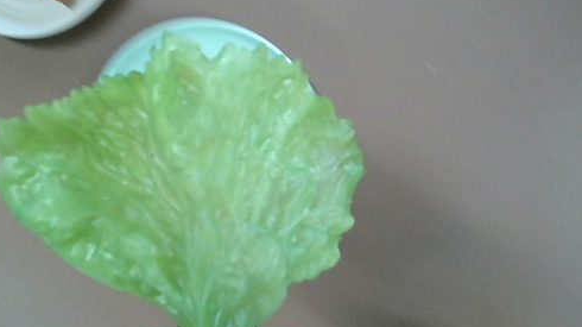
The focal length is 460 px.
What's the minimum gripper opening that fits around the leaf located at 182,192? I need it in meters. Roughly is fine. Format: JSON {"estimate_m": 0.08}
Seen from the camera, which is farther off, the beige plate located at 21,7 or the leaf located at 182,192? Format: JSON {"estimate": "beige plate"}
